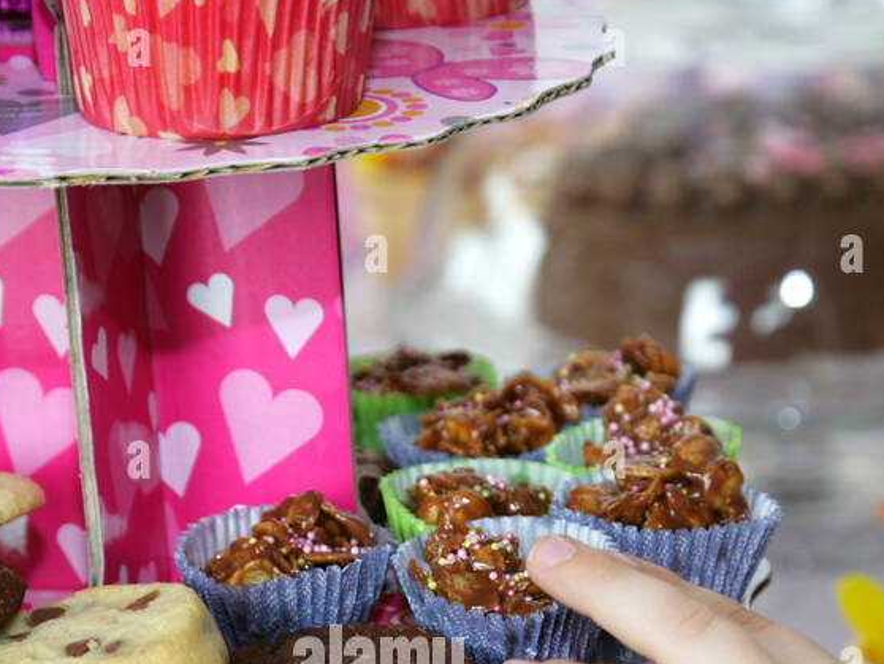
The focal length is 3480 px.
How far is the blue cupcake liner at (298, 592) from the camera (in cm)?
80.1
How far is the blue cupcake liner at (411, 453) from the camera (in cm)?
87.9
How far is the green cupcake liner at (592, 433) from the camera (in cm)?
86.3
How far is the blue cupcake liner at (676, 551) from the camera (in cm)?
80.3
